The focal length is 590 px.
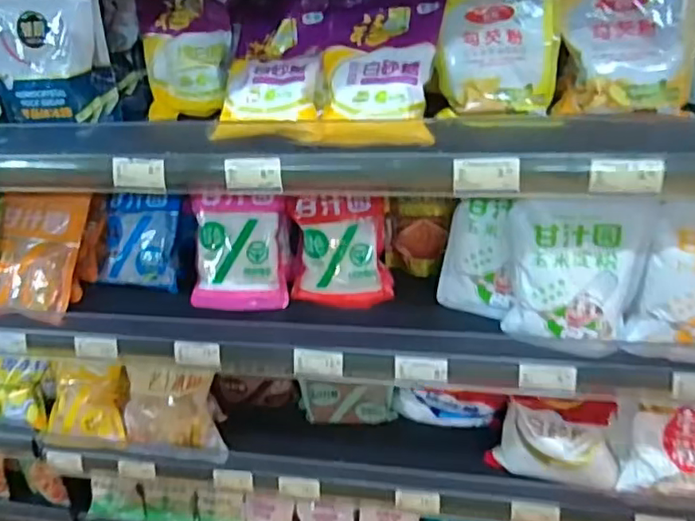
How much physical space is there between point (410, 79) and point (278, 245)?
0.342 m

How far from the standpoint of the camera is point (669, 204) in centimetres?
68.4

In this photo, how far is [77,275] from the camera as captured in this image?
914 millimetres

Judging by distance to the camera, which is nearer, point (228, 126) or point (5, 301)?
point (228, 126)

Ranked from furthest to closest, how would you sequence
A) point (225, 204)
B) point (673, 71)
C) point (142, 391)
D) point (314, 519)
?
1. point (314, 519)
2. point (142, 391)
3. point (225, 204)
4. point (673, 71)

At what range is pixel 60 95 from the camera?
0.661m

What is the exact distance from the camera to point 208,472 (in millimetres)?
1038

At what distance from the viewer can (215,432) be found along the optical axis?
1.040 metres

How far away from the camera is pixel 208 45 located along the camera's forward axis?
746 millimetres

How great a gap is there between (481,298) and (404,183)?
0.625 feet

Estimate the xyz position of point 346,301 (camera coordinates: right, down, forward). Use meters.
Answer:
(-0.004, 0.058, 0.873)

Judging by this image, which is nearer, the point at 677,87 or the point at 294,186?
the point at 677,87

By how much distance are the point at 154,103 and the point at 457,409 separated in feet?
2.220

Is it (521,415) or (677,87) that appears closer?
(677,87)

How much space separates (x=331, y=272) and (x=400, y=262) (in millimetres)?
136

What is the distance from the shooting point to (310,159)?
80.3 cm

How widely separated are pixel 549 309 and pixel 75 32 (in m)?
0.658

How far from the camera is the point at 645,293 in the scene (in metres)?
0.744

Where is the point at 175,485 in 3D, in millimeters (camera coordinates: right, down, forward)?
(-346, 446, 1185)

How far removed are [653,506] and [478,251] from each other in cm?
46.3

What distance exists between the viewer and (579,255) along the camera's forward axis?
72.6 centimetres

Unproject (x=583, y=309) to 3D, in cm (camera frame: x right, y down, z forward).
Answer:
(28.3, 5.7, 75.5)

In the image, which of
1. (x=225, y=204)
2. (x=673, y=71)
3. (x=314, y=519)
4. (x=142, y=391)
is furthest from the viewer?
(x=314, y=519)
